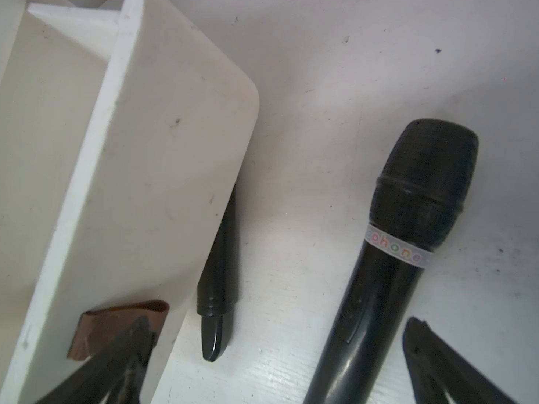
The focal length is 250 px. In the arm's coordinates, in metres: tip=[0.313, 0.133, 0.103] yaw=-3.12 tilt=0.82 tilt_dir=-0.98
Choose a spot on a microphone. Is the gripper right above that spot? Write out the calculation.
Microphone: pixel (377, 307)
Spot straight below the gripper: (344, 291)
Offset right in the image ≈ 0.028 m
Offset up in the image ≈ 0.000 m
Image right, in the arm's axes = (cos(yaw), sin(yaw)) = (cos(-3.12), sin(-3.12)) = (-1.000, -0.022)
Image up, in the arm's axes = (-sin(yaw), cos(yaw)) = (0.022, -1.000)
Move = offset right × image right + offset up × image up = 0.028 × (-1.000, -0.022) + 0.000 × (0.022, -1.000) = (-0.028, -0.001) m
New position = tip + move = (0.313, 0.133) + (-0.028, -0.001) = (0.285, 0.132) m
Length of the move = √((-0.028)² + (-0.001)²) = 0.028 m
Lined up (within 0.02 m)? 0.028 ≥ 0.02, so no
